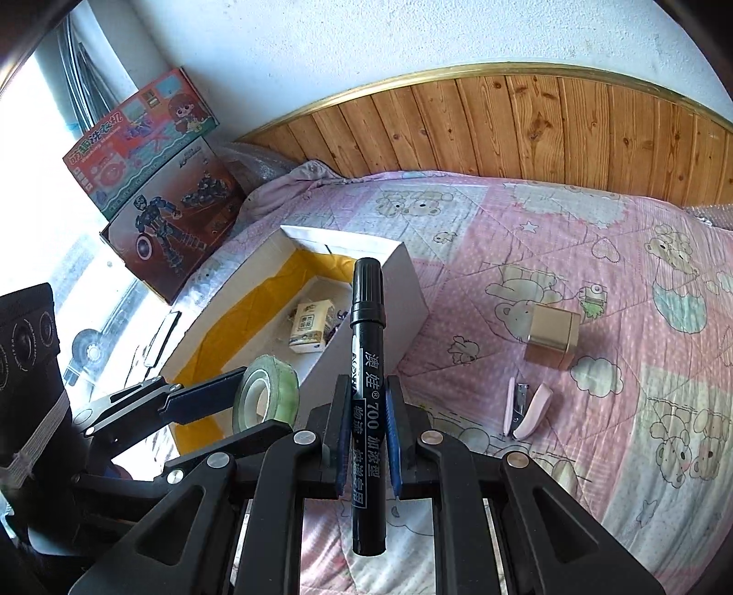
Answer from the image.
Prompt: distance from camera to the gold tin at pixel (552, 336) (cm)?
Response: Roughly 22.5 cm from the viewpoint.

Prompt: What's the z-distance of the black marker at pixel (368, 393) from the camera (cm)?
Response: The depth is 10.8 cm.

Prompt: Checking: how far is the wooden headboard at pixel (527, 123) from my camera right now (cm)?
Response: Close to 35.4 cm.

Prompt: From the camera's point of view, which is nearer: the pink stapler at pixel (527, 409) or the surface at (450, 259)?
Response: The pink stapler at pixel (527, 409), I think.

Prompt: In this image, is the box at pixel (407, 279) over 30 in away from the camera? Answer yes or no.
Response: No

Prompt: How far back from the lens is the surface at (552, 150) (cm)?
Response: Around 36.5 cm.

